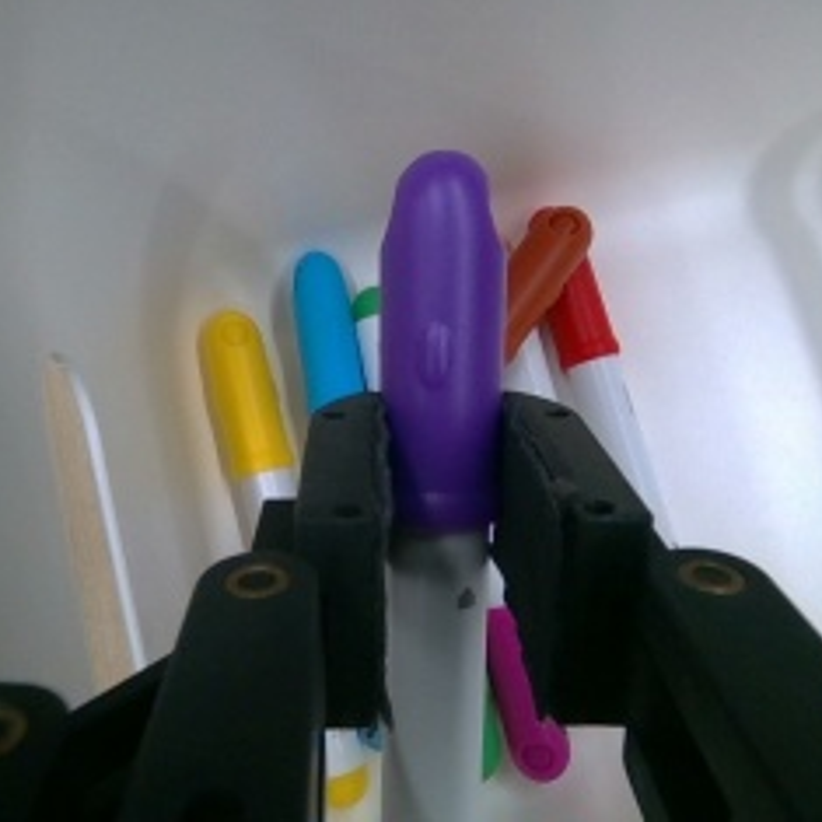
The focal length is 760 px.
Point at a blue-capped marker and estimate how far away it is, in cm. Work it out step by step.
Location: (323, 306)
Edges: (300, 334), (355, 324)
Apparent size = √((355 - 300)² + (334 - 324)²) = 56 px
Actual size ≈ 1.5 cm
Distance = focal length · actual size / apparent size = 760 · 1.5 / 56 = 20.4 cm
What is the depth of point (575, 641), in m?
0.072
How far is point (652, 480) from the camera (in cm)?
21.0
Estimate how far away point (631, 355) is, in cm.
23.0
